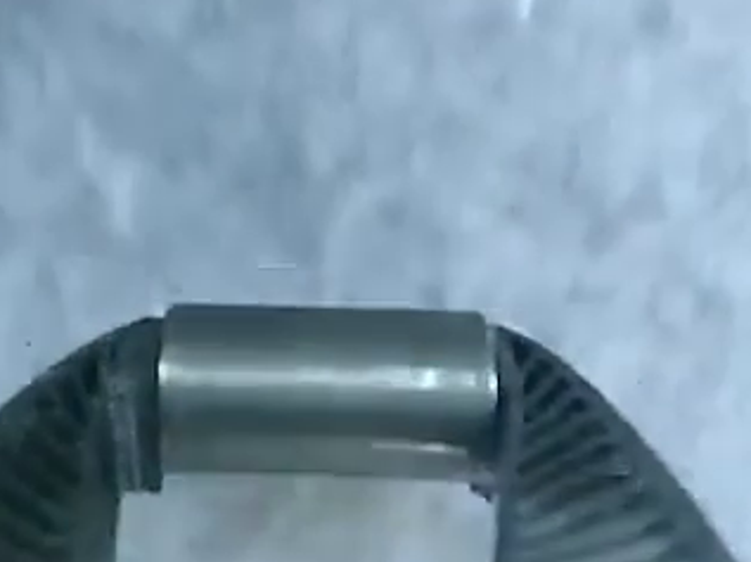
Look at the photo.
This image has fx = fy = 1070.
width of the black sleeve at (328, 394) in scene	1.7 cm
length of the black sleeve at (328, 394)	3.5 cm
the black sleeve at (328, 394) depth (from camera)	11.0 cm
